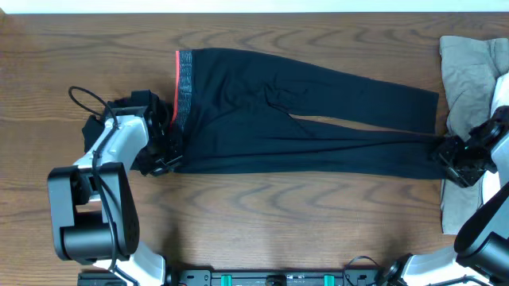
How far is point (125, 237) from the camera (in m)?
0.467
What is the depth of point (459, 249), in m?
0.485
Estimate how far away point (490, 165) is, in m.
0.689
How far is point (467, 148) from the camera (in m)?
0.747
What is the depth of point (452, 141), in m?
0.795
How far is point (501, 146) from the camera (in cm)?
60.1
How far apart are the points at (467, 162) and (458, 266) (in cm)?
29.9
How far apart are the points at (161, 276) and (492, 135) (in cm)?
64.7
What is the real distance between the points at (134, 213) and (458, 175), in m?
0.666
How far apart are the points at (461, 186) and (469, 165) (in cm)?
7.9
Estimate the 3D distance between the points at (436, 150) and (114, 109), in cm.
68.6
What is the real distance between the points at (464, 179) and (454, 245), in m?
0.328
